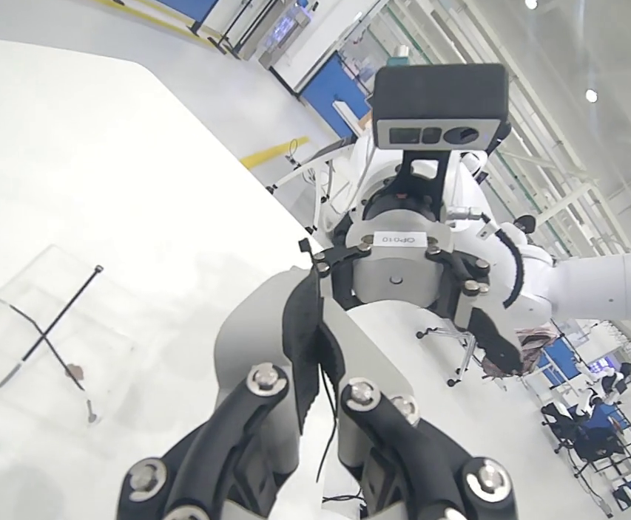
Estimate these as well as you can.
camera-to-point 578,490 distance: 3.32 meters
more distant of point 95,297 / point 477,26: Point 477,26
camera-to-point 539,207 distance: 5.01 meters
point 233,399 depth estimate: 0.08 meters
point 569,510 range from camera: 2.83 meters
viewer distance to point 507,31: 4.42 meters
